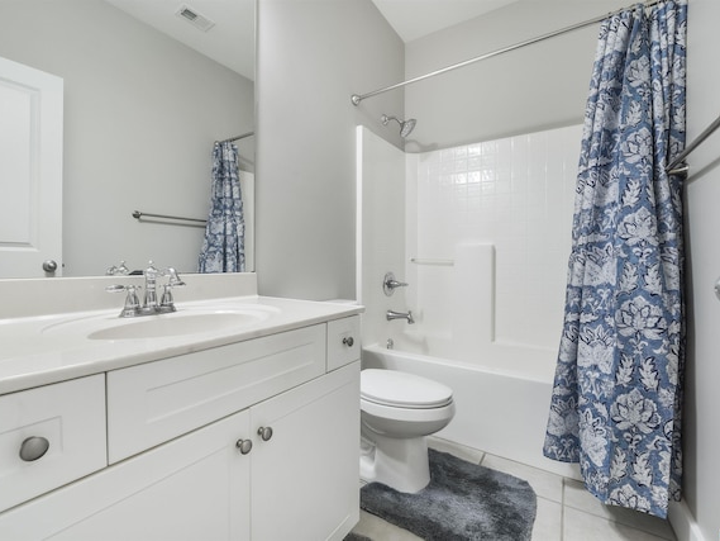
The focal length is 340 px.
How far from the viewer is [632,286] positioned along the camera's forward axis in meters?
1.18

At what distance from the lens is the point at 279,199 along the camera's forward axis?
1.49 meters

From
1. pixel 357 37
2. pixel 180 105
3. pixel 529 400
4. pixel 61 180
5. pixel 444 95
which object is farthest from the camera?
pixel 444 95

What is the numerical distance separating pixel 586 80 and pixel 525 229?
0.89m

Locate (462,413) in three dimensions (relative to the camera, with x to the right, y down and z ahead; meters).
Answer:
(0.50, 0.71, 1.72)

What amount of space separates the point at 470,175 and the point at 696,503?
1.85 meters

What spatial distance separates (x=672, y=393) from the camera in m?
1.12

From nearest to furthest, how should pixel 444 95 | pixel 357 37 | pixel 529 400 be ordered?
pixel 529 400, pixel 357 37, pixel 444 95

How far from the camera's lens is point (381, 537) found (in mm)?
1162

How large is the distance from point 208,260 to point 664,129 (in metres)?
1.66

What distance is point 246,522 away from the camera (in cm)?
73

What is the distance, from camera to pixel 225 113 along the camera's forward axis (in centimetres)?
131

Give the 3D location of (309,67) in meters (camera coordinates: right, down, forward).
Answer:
(-0.25, -0.98, 1.64)

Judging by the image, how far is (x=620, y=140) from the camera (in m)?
1.25

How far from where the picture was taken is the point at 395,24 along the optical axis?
2351mm

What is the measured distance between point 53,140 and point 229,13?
82 centimetres

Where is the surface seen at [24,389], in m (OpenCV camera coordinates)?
(-0.44, 0.16, 0.43)

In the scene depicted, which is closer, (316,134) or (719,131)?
(719,131)

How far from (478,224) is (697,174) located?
1206 millimetres

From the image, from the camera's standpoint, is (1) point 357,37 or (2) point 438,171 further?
(2) point 438,171

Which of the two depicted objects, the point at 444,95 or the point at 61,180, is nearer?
the point at 61,180

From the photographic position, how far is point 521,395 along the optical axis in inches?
62.2

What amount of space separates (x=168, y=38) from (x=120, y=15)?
0.49ft
